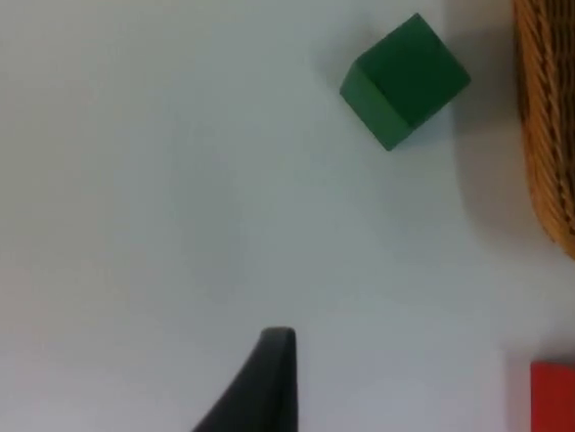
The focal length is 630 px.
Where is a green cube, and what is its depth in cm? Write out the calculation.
Location: (402, 81)
Opposite edges: (359, 116), (445, 46)
Apparent span = √((445 - 359)² + (116 - 46)²) = 111 px
Real span ≈ 6.5 cm
Depth = focal length × real span / apparent span = 630 × 6.5 / 111 = 36.9 cm
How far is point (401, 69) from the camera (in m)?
0.349
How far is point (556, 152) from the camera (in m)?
0.338
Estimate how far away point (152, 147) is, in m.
0.370
